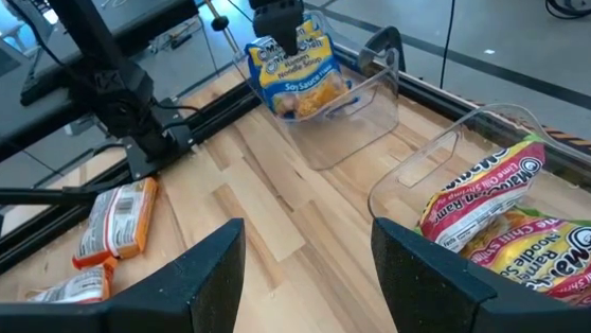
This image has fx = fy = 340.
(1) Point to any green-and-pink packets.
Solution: 516,217
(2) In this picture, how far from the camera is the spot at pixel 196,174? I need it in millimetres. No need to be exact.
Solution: about 570 millimeters
